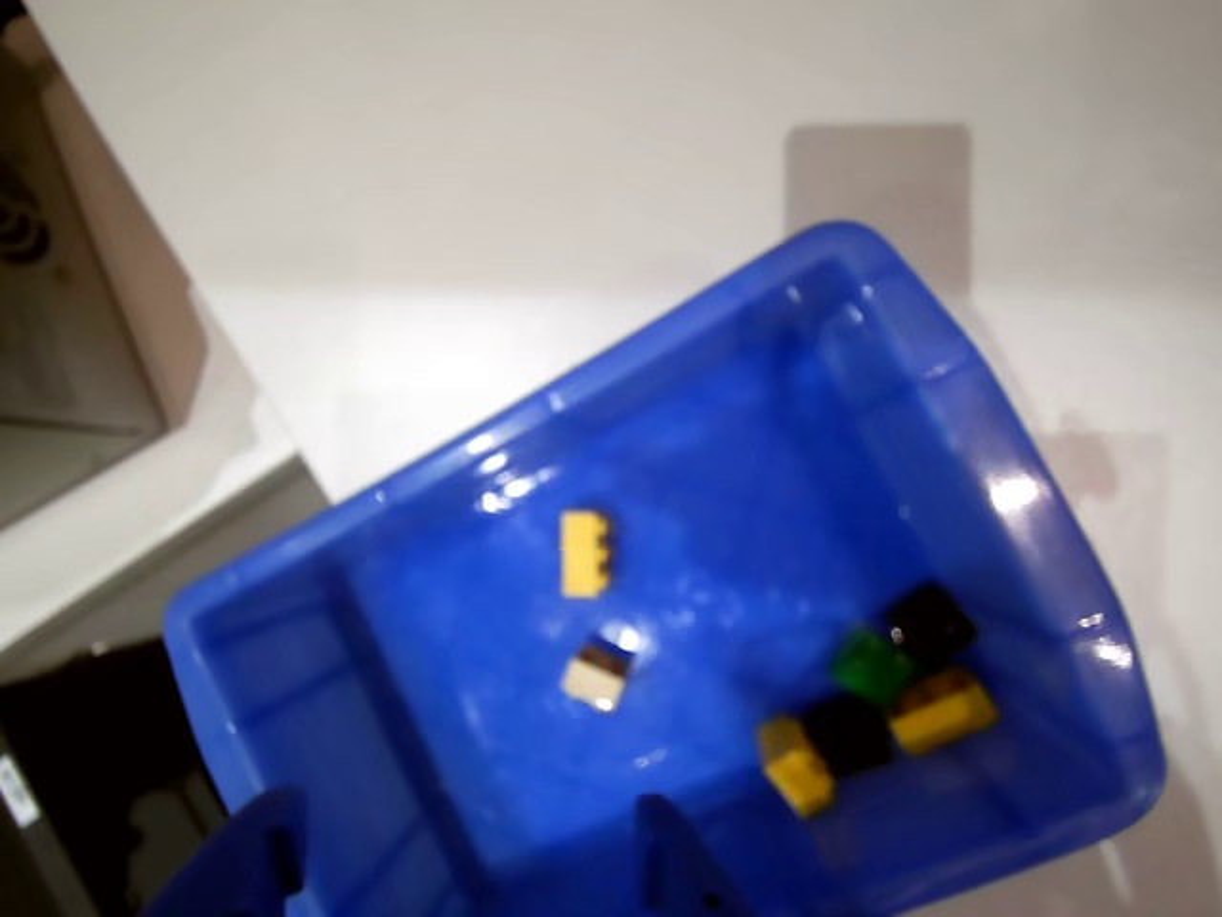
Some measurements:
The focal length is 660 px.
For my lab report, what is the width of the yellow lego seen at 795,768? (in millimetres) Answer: approx. 16 mm
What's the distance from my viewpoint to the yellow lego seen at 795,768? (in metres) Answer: approx. 0.203 m
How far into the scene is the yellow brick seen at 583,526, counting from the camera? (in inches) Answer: approx. 8.9 in
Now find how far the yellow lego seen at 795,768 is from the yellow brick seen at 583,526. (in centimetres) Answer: approx. 10.0 cm
